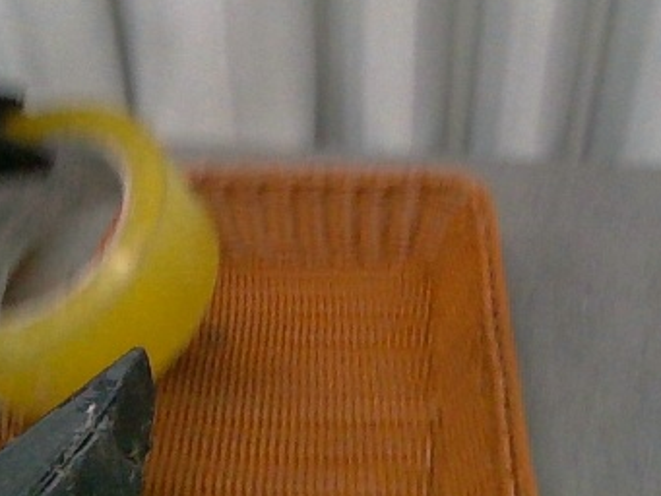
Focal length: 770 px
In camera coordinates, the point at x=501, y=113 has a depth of 69.7 centimetres.
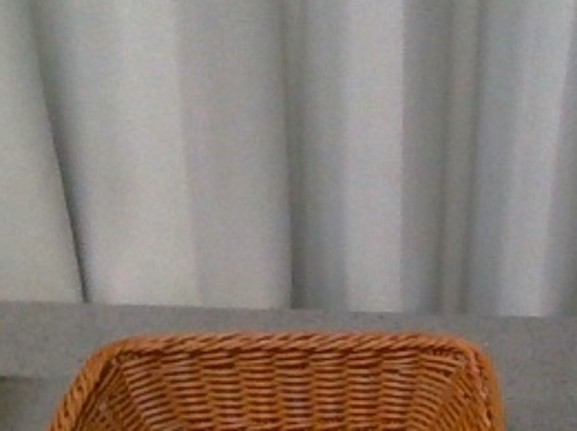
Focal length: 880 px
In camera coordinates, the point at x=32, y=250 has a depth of 73.1 centimetres.
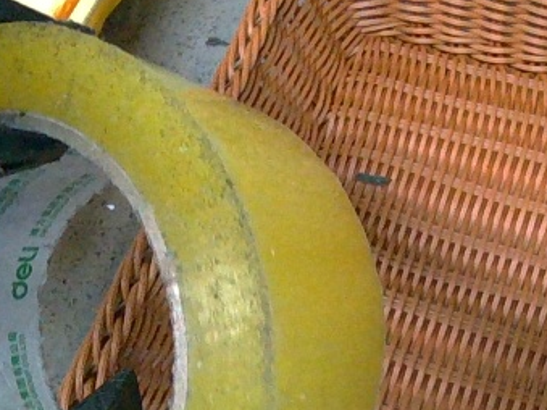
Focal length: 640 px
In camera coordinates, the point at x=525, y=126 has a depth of 30.3 centimetres.
